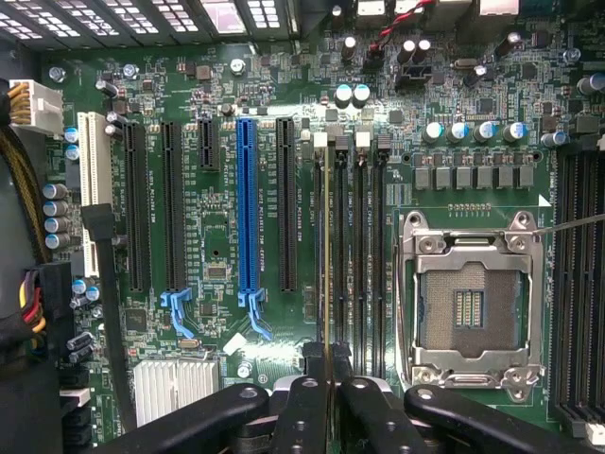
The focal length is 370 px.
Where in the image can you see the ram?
(327,246)

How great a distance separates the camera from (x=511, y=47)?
0.591 ft

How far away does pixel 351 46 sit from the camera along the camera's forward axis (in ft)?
0.60

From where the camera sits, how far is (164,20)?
0.17 metres

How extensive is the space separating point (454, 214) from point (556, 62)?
9.2 centimetres

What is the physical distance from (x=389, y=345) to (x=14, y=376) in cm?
18.0

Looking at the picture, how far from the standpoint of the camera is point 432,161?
19.4 cm

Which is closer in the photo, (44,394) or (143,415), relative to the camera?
(44,394)

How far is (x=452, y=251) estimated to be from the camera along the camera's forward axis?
0.19 meters

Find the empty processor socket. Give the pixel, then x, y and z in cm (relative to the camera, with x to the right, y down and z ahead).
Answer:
(470, 303), at (8.9, 3.7, 19.4)

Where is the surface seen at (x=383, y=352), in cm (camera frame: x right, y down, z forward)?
(4.4, 6.5, 20.0)

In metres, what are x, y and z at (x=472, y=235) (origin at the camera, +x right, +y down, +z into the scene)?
(0.088, 0.002, 0.192)

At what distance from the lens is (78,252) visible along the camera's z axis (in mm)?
208

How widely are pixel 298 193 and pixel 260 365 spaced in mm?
97

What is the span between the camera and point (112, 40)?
0.630 feet

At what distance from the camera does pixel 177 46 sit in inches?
7.81

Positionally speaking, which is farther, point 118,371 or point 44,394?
point 118,371
